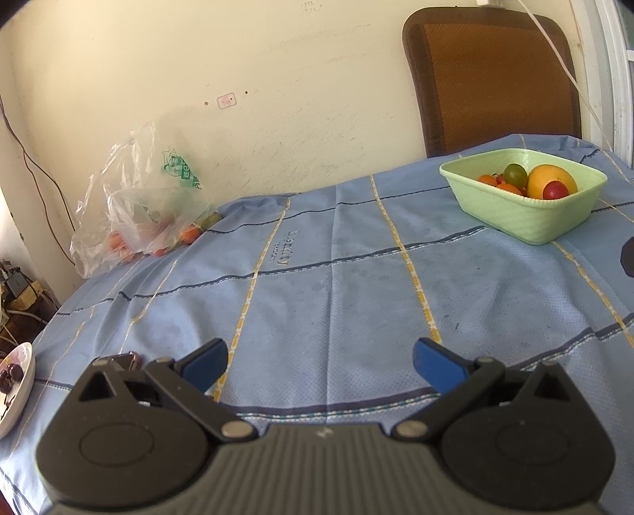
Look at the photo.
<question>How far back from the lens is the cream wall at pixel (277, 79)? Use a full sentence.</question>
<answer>Seen from the camera, the cream wall at pixel (277, 79) lies at a depth of 16.4 inches.</answer>
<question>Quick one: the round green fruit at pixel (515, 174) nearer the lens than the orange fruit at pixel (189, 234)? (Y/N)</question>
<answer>Y</answer>
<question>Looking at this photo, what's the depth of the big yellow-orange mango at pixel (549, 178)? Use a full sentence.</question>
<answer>From the viewpoint of this photo, the big yellow-orange mango at pixel (549, 178) is 8.6 inches away.</answer>
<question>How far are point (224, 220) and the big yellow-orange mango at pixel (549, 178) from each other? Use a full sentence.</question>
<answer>The distance of point (224, 220) from the big yellow-orange mango at pixel (549, 178) is about 19.3 inches.</answer>
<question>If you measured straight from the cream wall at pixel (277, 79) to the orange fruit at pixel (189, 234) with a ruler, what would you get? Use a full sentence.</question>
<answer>Measured in 3D, the distance from the cream wall at pixel (277, 79) to the orange fruit at pixel (189, 234) is 12.1 inches.</answer>
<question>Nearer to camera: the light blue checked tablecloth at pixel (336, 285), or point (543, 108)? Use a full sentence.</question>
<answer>Between point (543, 108) and the light blue checked tablecloth at pixel (336, 285), the nearer to the camera turns out to be the light blue checked tablecloth at pixel (336, 285).</answer>
